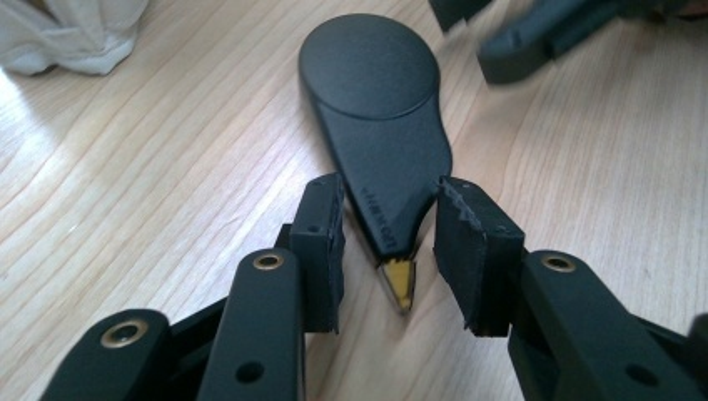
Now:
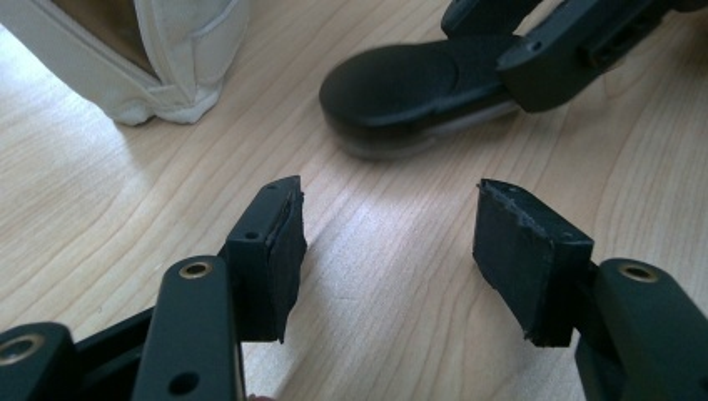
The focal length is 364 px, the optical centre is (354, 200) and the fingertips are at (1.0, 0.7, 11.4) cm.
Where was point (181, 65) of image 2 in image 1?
[84, 6]
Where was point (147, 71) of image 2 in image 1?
[42, 9]
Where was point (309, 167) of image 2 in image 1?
[237, 122]
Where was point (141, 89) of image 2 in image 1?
[35, 31]
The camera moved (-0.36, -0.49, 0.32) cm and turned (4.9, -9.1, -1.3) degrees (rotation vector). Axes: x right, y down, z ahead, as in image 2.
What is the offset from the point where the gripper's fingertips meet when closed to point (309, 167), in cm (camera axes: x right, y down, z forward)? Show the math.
Same point in image 1: (237, 122)
Lens distortion: small
With the camera's turn undone = (237, 122) rotated by (-4.9, 9.1, 1.3) degrees = (301, 154)
Parallax in y = 154 - 167 = -13 px
Pixels from centre = 154 - 200 = -46 px
Depth = (focal length × move down - pixels from centre × move ahead) / parallax = (364 × (-0.49) - (-46) × 0.32) / (-13) = (-178.36 - (-14.72)) / (-13) = -163.64 / (-13) = 12.6 cm
Right of the camera = (x - centre x) × depth / focal length = (309 - 354) × 12.6 / 364 = -1.6 cm
Down from the camera = (y - centre y) × depth / focal length = (167 - 200) × 12.6 / 364 = -1.1 cm
Offset = (right, down, depth) - fingertips = (-1.6, -1.1, 12.6) - (1.0, 0.7, 11.4) = (-2.6, -1.8, 1.2) cm
If I closed now, would that point be between the fingertips? no
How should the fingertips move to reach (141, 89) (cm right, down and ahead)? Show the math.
Same point in image 1: (35, 31)
Lens distortion: small
With the camera's turn undone = (35, 31) rotated by (-4.9, 9.1, 1.3) degrees = (136, 78)
Parallax in y = 78 - 89 = -11 px
Pixels from centre = 78 - 200 = -122 px
Depth = (focal length × move down - pixels from centre × move ahead) / parallax = (364 × (-0.49) - (-122) × 0.32) / (-11) = (-178.36 - (-39.04)) / (-11) = -139.32 / (-11) = 12.7 cm
Right of the camera = (x - centre x) × depth / focal length = (141 - 354) × 12.7 / 364 = -7.4 cm
Down from the camera = (y - centre y) × depth / focal length = (89 - 200) × 12.7 / 364 = -3.9 cm
Offset = (right, down, depth) - fingertips = (-7.4, -3.9, 12.7) - (1.0, 0.7, 11.4) = (-8.4, -4.6, 1.3) cm
If I closed now, would that point be between the fingertips? no
